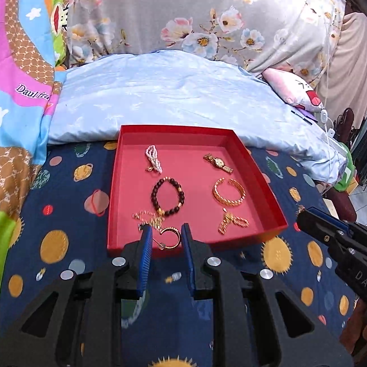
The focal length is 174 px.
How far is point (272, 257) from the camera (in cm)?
21.7
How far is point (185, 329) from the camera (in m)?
0.151
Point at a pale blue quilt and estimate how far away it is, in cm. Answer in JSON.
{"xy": [180, 96], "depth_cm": 47.5}
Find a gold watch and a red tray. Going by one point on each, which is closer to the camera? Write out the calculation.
Gold watch: pixel (218, 163), depth ~ 33.0 cm
Red tray: pixel (259, 176), depth ~ 27.2 cm
Comparison: 27.2 < 33.0
Answer: red tray
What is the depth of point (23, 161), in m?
0.239
